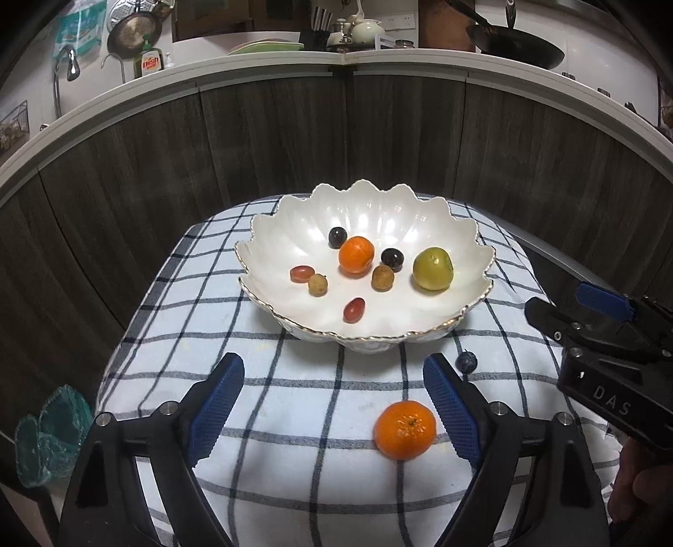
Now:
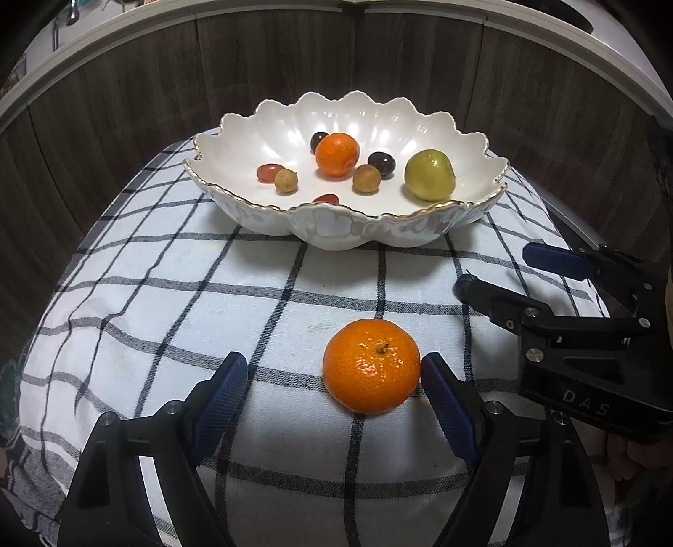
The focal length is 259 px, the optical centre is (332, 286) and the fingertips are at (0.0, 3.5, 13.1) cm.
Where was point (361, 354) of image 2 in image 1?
[399, 427]
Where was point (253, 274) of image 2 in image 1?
[308, 370]
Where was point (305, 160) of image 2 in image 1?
[327, 254]
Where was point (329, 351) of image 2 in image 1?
[378, 426]
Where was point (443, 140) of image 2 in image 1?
[439, 227]
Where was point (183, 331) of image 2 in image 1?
[261, 418]
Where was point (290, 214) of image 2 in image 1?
[337, 338]
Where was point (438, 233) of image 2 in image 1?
[445, 333]
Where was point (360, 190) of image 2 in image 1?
[379, 288]
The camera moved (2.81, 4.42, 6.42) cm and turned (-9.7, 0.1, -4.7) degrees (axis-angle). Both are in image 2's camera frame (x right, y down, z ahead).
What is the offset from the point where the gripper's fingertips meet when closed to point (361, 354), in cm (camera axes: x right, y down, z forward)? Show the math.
In image 1: (399, 427)
Lens distortion: too large to triangulate
Estimated depth ≈ 10.5 cm
Right of the camera = (x − centre x) × depth ÷ focal length = (361 − 332) × 10.5 ÷ 259 = 1.2 cm
Down from the camera = (y − centre y) × depth ÷ focal length = (354 − 286) × 10.5 ÷ 259 = 2.8 cm
From the fingertips = (right, down, depth) − fingertips = (1.2, 2.8, 10.5) − (0.0, 3.5, 13.1) = (1.2, -0.7, -2.6) cm
Would the fingertips close on that exact spot? maybe
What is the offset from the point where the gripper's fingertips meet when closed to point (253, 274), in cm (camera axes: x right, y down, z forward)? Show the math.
In image 1: (308, 370)
Lens distortion: small
Corrected for the turn = (308, 370) rotated by (9.7, -0.1, 4.7) degrees = (304, 322)
Shift in x = 304 − 253 = 51 px
Pixels from centre = 304 − 332 = -28 px
Depth = (focal length × move right − pixels from centre × move ahead) ÷ shift = (259 × 2.81 − (-28) × 6.42) ÷ 51 = (727.79 − (-179.76)) ÷ 51 = 907.55 ÷ 51 = 17.8 cm
Right of the camera ≈ -5.6 cm
Down from the camera ≈ -0.8 cm
From the fingertips = (right, down, depth) − fingertips = (-5.6, -0.8, 17.8) − (0.0, 3.5, 13.1) = (-5.6, -4.3, 4.7) cm
Would the fingertips close on that exact spot? no
